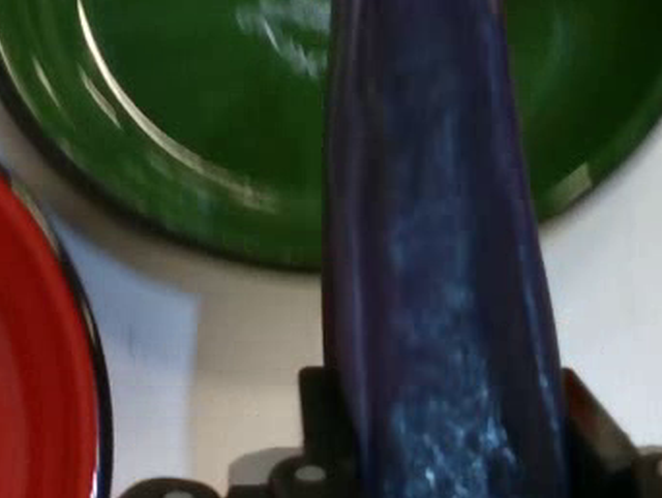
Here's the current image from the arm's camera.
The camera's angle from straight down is 19 degrees.
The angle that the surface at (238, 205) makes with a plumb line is 52 degrees.
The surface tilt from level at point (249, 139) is 2 degrees.
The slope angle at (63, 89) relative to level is 46 degrees.
